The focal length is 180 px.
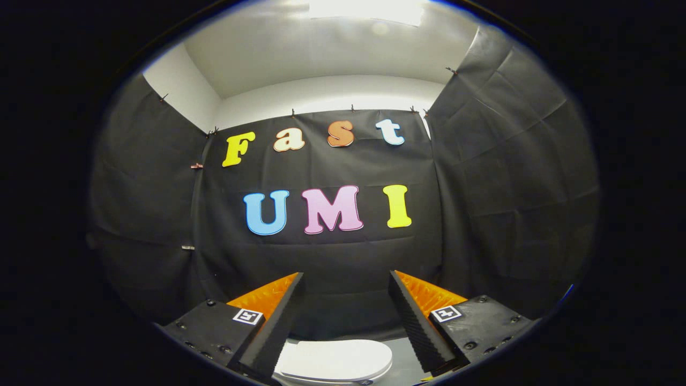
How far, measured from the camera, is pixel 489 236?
0.68 meters

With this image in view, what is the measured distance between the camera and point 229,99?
2.32 metres

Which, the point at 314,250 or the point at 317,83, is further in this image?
the point at 317,83

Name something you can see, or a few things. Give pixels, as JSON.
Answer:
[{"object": "ceiling light", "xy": [364, 10]}]

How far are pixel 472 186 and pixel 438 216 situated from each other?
353 mm

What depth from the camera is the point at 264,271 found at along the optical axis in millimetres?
935

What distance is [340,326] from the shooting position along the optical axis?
852 mm

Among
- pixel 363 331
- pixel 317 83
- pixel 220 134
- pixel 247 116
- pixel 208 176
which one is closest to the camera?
pixel 363 331

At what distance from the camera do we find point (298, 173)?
46.66 inches

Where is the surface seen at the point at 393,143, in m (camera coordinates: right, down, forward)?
(0.365, -0.522, 1.311)

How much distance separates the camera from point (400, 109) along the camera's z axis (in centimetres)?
156.1

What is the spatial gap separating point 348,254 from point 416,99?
276.1cm

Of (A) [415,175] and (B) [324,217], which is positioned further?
(A) [415,175]

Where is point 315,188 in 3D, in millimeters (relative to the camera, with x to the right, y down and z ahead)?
(-212, -85, 1144)

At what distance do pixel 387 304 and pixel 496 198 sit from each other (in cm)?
96.4

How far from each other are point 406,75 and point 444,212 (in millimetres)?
3286

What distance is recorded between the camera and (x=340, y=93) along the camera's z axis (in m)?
2.21

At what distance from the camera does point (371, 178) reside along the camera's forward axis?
1.19 metres
